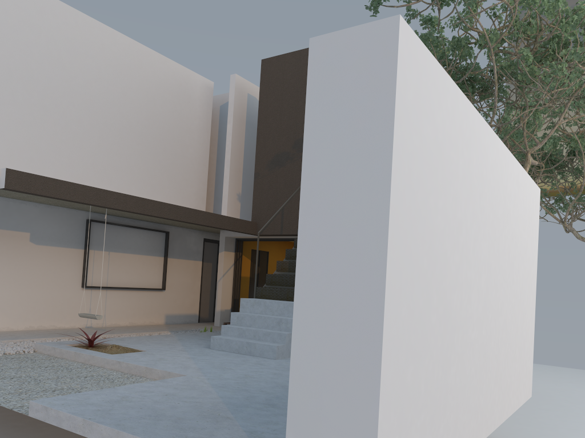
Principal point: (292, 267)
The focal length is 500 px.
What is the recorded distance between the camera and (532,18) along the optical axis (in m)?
7.51

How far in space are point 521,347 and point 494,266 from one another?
4.99 ft

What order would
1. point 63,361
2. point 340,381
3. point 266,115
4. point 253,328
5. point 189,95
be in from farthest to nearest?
point 189,95, point 266,115, point 253,328, point 63,361, point 340,381

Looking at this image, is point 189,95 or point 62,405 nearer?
point 62,405

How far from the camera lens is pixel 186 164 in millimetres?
11497

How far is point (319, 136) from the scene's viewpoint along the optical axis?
249 centimetres

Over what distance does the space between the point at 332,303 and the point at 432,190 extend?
88cm

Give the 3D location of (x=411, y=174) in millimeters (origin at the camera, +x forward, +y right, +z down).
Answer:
(2455, 577, -450)

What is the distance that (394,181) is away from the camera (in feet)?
7.51

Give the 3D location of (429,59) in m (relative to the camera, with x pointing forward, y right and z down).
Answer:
(2.62, 0.71, -1.08)

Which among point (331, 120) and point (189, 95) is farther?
point (189, 95)

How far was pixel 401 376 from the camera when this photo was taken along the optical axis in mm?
2430

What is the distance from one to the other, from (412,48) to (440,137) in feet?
1.84

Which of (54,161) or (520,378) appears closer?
(520,378)

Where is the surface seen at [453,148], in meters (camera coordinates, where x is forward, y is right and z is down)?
(3.01, 0.96, -0.71)

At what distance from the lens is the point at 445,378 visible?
9.88ft

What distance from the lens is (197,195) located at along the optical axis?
11.8 meters

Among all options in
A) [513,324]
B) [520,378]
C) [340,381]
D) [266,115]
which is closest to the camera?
[340,381]

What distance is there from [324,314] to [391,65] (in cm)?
119

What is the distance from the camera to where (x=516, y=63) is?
7.85 meters

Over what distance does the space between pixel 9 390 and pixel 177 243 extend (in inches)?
276

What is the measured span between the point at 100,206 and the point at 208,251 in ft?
15.9

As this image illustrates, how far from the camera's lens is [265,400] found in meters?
4.26
